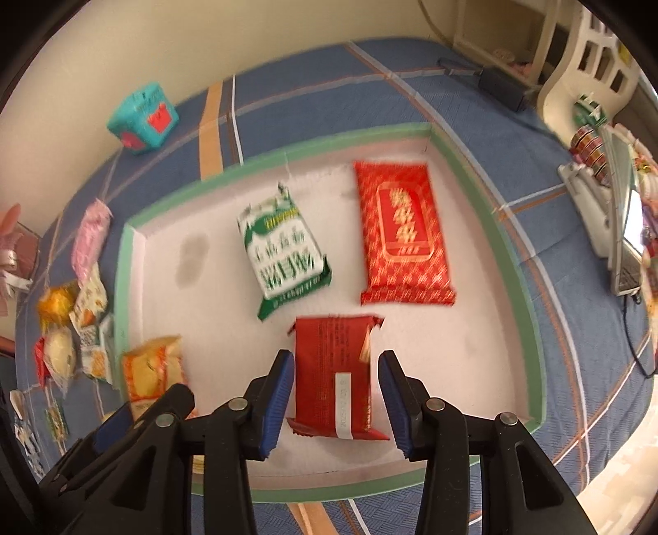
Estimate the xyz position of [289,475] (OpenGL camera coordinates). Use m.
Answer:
(-0.029, -0.124, -0.135)

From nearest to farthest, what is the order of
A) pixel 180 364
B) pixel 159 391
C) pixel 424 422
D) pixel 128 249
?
pixel 424 422
pixel 159 391
pixel 180 364
pixel 128 249

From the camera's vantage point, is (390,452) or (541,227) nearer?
(390,452)

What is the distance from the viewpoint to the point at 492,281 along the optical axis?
14.7cm

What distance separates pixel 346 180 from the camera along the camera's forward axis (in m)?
0.18

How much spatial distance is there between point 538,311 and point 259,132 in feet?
0.97

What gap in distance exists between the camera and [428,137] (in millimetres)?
168

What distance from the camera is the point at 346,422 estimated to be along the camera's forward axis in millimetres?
117

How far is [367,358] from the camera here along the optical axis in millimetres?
126

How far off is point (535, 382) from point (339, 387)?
0.12m

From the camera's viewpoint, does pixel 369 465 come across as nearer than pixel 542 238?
Yes

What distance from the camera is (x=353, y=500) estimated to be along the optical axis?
12.5 cm

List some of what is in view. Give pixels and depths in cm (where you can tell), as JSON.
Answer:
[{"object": "green-and-white packet", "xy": [283, 255], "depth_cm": 14.5}, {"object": "teal cube", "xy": [142, 118]}, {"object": "cloth", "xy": [329, 95], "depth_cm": 21.9}, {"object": "box", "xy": [510, 263], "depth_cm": 12.8}, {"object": "tray", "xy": [499, 234], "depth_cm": 13.3}, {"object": "bright red packet", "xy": [401, 238], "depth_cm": 15.3}]

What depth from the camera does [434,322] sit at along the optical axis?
15.0 cm

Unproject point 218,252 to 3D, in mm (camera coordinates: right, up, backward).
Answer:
(-89, 29, -182)

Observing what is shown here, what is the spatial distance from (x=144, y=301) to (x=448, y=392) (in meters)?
0.25

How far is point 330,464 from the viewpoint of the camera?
0.442 ft

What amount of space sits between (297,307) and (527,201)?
0.21 m
